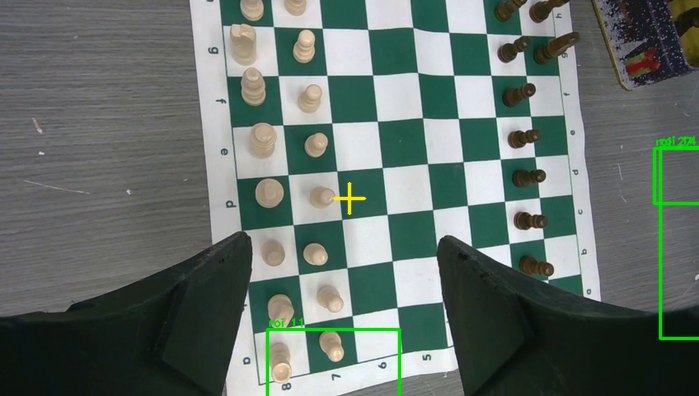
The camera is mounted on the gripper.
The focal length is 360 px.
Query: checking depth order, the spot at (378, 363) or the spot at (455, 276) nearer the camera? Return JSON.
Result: {"answer": "spot at (455, 276)"}
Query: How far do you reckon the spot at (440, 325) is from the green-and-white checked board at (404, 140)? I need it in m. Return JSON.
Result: {"answer_m": 0.153}
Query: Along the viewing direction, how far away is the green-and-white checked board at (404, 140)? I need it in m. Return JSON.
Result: {"answer_m": 0.287}
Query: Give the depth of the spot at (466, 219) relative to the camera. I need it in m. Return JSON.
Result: {"answer_m": 0.300}
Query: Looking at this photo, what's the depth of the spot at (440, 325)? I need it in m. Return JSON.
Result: {"answer_m": 0.289}
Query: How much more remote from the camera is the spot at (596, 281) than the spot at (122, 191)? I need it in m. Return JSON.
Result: {"answer_m": 0.096}
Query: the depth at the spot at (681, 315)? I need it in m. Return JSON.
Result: {"answer_m": 0.041}
